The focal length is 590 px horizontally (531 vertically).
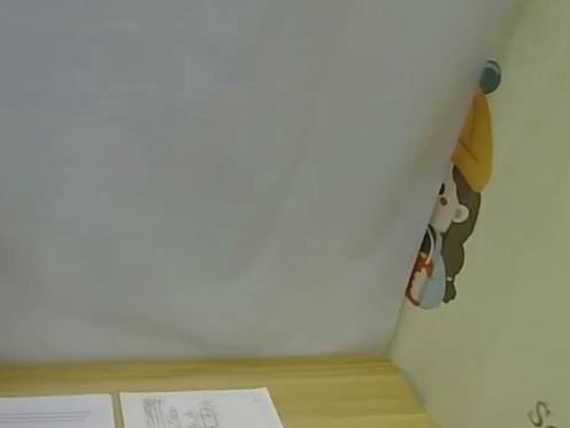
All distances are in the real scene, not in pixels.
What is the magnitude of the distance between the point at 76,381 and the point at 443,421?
1.636 ft

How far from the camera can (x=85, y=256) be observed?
0.671 metres

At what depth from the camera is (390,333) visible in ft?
3.181

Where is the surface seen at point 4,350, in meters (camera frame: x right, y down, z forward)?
(-0.342, 0.189, 0.662)

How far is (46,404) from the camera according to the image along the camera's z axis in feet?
2.290

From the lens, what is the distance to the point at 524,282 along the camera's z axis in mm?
749

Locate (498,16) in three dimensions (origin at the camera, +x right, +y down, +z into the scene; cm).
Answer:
(23.5, -25.1, 79.8)

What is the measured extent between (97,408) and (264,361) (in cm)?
26.5

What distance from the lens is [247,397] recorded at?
817 mm

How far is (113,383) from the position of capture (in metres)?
0.749

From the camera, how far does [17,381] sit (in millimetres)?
688

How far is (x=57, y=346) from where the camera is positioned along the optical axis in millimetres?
699

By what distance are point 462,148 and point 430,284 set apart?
20.9cm

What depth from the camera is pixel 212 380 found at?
81.7 cm

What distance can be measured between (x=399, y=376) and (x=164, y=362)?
0.356m

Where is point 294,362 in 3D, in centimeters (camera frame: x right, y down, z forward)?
(1.3, 24.7, 90.0)
